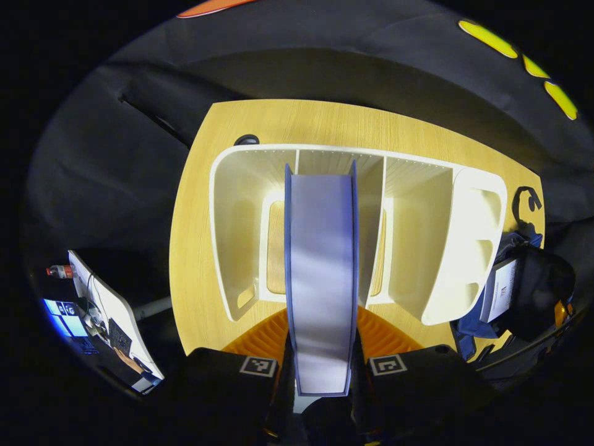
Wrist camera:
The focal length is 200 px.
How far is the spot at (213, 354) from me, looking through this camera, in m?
Depth: 0.07 m.
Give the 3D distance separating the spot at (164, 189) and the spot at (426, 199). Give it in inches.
It comes to 32 in.
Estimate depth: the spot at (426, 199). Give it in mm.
The spot at (426, 199) sits about 210 mm away.
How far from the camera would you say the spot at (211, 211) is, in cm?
Close to 18 cm.
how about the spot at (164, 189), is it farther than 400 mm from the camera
yes
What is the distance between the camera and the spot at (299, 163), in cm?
The camera is 19 cm from the spot at (299, 163).
